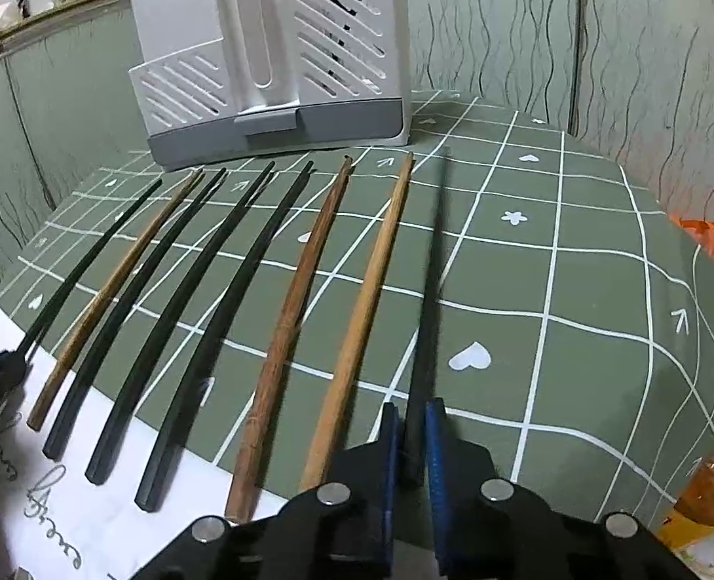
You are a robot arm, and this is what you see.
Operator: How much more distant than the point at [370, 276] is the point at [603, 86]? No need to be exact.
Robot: About 323 millimeters.
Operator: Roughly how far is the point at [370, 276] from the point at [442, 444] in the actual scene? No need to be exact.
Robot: About 98 millimeters.
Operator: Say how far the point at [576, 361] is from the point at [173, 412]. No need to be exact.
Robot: About 157 millimeters.
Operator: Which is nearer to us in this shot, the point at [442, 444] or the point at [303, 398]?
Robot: The point at [442, 444].
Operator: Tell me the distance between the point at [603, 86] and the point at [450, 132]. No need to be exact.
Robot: About 411 millimeters.
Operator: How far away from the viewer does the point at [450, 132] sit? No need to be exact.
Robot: About 324 millimeters.
